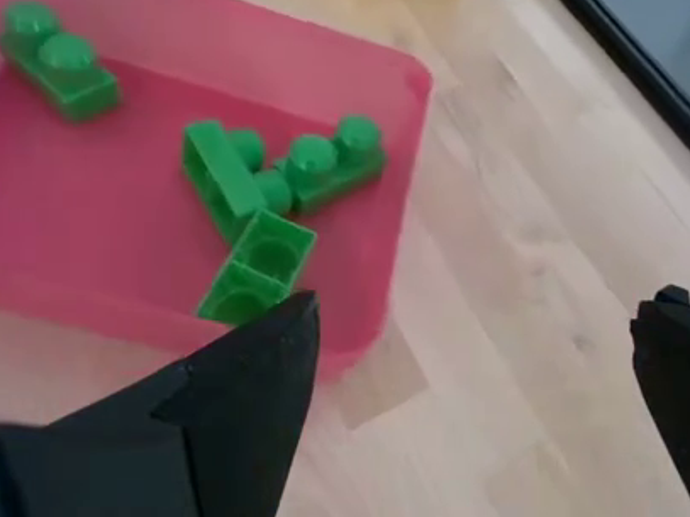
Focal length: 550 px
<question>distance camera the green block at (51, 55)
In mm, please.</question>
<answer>284 mm.</answer>
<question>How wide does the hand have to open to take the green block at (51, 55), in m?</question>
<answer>0.037 m.</answer>
